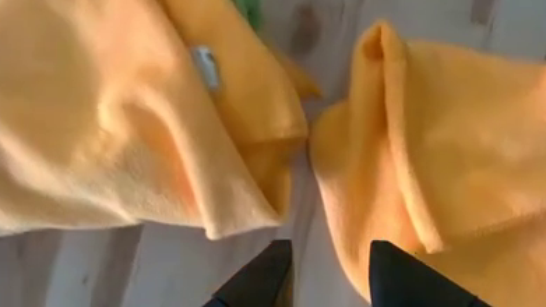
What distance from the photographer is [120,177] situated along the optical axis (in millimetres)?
223

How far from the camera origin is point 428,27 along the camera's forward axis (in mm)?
291

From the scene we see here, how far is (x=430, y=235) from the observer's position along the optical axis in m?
0.239

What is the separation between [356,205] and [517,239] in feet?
0.324

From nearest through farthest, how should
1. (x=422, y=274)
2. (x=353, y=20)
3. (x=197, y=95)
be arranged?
(x=422, y=274) → (x=197, y=95) → (x=353, y=20)

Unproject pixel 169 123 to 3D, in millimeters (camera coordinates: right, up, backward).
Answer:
(-47, 14, -213)

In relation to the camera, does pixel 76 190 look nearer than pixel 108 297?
Yes

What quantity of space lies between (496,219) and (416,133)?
68 millimetres

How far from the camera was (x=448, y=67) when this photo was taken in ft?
0.910

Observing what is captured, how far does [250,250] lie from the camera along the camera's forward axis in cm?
27.5

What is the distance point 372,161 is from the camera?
26.4cm

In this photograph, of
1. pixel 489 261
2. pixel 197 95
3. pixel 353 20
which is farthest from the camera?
pixel 353 20

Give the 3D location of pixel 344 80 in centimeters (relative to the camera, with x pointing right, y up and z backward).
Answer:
(4.5, 4.6, -28.7)

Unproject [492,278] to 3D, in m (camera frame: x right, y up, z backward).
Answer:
(0.131, -0.075, -0.259)

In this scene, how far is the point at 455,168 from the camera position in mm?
261

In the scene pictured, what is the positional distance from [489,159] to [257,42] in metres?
0.150

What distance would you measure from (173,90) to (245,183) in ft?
0.180

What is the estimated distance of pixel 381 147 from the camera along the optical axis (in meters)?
0.265

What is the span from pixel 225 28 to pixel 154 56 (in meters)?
0.037

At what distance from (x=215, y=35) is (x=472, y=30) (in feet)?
0.561

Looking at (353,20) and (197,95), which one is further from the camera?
(353,20)

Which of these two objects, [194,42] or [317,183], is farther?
[317,183]

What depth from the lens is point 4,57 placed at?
22.9 cm
